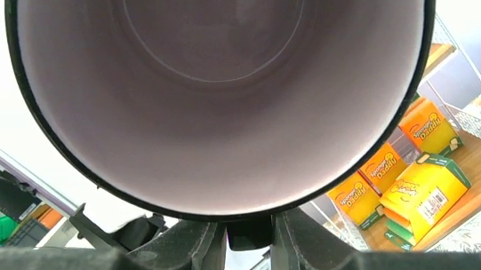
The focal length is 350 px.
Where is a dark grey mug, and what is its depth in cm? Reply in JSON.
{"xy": [215, 71], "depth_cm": 13.3}
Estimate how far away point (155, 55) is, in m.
0.126
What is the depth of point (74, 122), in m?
0.083
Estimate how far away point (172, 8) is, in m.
0.124
